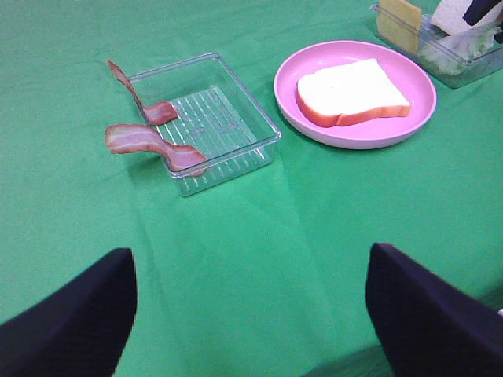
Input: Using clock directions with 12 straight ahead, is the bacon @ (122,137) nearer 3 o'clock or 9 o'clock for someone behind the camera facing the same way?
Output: 9 o'clock
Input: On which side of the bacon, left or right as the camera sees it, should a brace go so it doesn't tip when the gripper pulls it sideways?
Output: right
